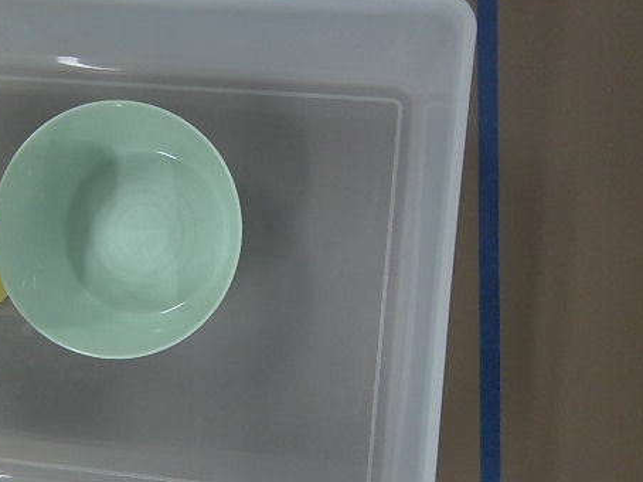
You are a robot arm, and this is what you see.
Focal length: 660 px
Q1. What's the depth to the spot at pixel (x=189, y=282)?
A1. 13.4 in

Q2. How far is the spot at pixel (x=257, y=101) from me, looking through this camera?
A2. 13.6 in

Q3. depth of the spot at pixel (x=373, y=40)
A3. 11.1 in

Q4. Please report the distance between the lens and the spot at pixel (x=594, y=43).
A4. 13.4 in

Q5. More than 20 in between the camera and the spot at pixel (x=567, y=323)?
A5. No

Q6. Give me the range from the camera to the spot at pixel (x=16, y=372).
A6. 13.5 in

